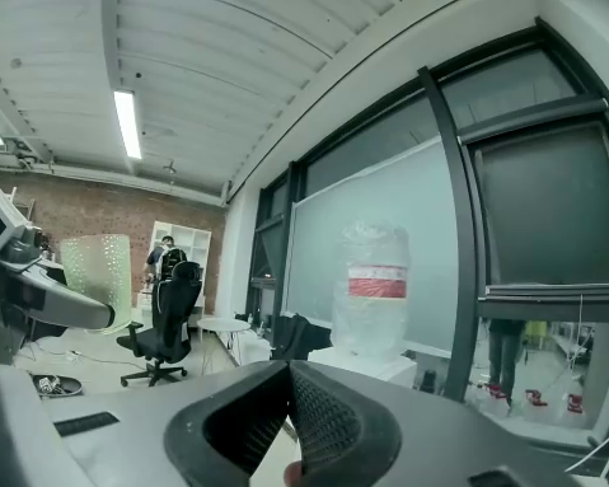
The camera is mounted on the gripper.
the depth at the dispenser bottle at <375, 290>? Answer: 0.57 m
Compare the depth of pixel <373, 369> and pixel <260, 135>. Which is farther? Answer: pixel <260, 135>
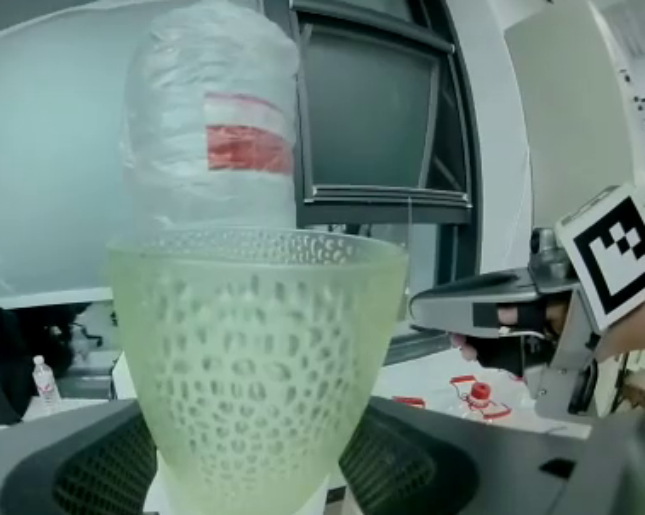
the depth at the pale green dimpled cup at <254, 367>? Answer: 0.05 m
Compare the depth of pixel <84, 296> and pixel <96, 361>. Which is farther? Answer: pixel <96, 361>
